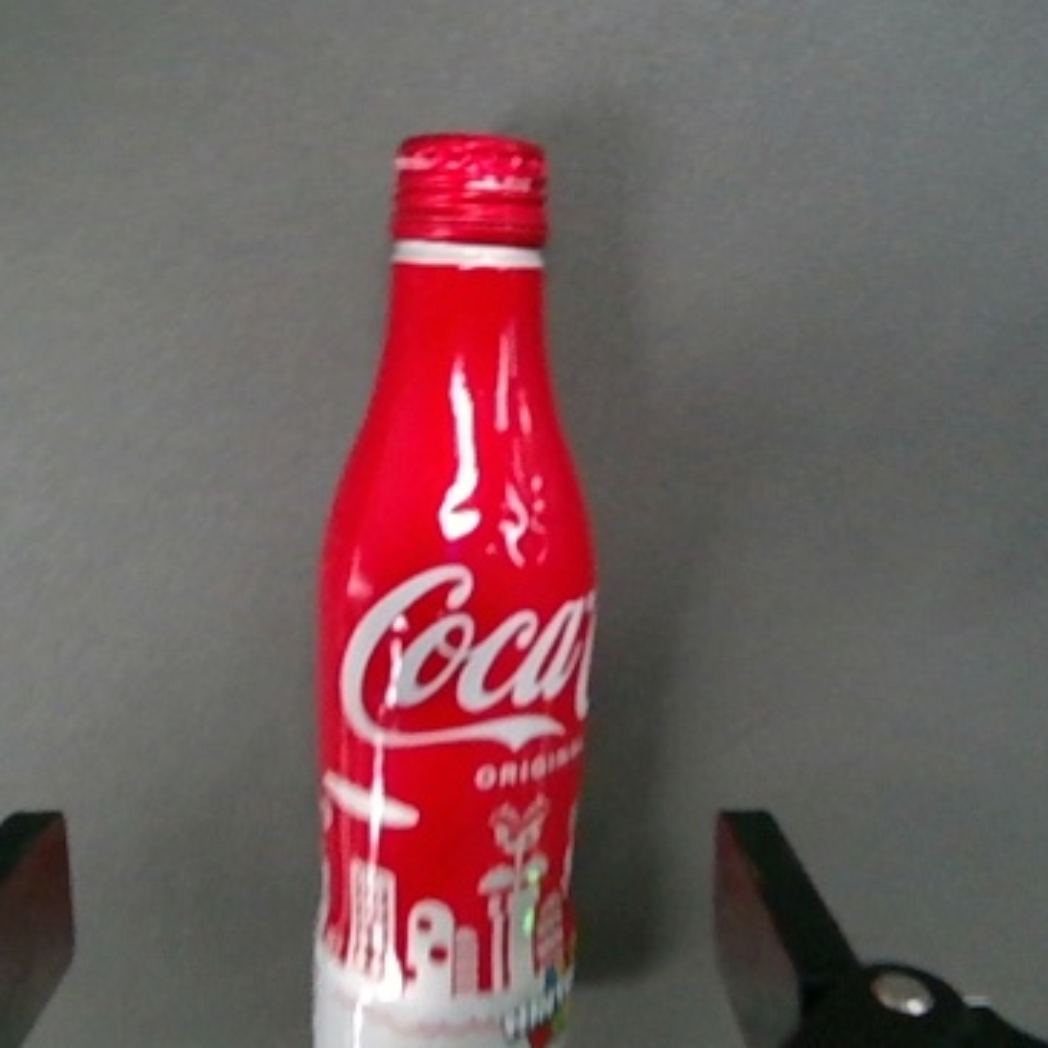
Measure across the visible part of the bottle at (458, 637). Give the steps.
Actual size ≈ 4.9 cm
Edge pixels: (316, 635), (592, 640)
Size in the image = √((592 − 316)² + (640 − 635)²) = 276 px
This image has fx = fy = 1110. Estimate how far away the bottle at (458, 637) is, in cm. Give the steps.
Distance = focal length × actual size / size in the image = 1110 × 4.9 / 276 = 19.7 cm
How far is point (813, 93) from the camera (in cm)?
21.3
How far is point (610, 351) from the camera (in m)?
0.224
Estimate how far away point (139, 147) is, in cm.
22.7
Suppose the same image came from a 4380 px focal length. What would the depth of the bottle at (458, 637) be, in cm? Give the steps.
Distance = focal length × actual size / size in the image = 4380 × 4.9 / 276 = 77.8 cm
